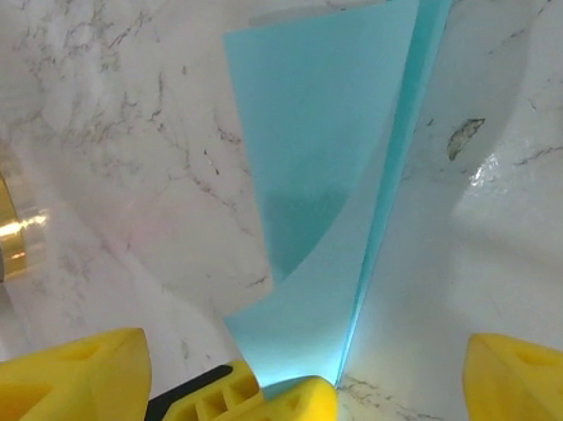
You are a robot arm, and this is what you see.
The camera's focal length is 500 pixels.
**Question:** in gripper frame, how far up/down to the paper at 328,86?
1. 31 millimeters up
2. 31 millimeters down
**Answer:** 1.

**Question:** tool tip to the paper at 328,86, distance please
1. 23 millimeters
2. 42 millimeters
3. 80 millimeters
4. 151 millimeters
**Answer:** 3.

